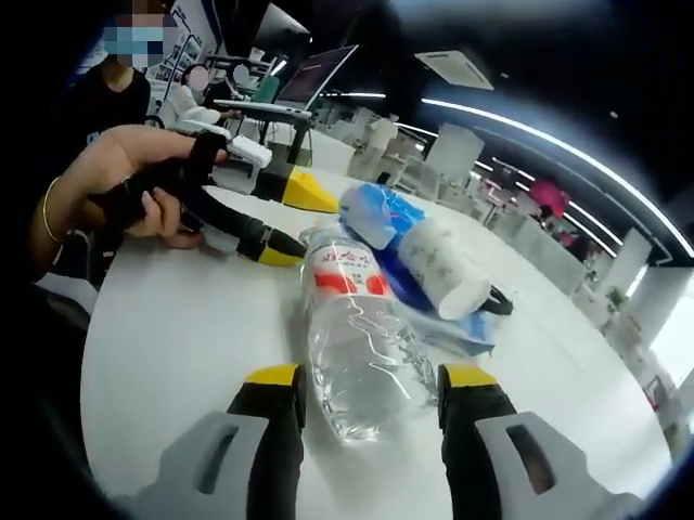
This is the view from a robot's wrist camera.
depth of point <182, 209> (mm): 141
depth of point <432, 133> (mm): 4014
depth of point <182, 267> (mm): 145
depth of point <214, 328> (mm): 121
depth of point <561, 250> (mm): 909
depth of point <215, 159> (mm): 130
